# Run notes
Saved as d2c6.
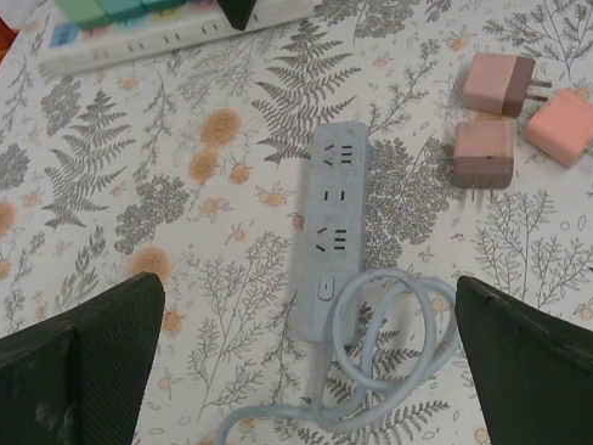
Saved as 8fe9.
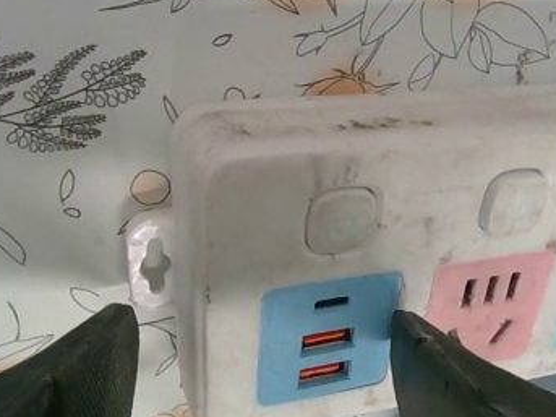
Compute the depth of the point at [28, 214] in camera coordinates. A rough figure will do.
Approx. 14 cm
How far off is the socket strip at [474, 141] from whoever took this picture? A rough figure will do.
Approx. 13 cm
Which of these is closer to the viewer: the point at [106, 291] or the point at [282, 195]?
The point at [282, 195]
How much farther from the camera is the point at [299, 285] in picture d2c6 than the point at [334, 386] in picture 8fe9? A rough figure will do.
19 cm
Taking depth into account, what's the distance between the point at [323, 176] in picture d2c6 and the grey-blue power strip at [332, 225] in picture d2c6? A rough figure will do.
Approx. 4 cm
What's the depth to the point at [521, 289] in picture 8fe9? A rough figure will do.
Approx. 16 cm
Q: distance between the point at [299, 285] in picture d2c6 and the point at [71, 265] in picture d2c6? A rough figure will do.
Approx. 23 cm
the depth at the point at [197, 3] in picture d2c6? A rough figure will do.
Approx. 48 cm
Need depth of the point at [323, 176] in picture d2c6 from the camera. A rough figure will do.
Approx. 37 cm
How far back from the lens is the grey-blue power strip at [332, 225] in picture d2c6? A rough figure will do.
Approx. 35 cm
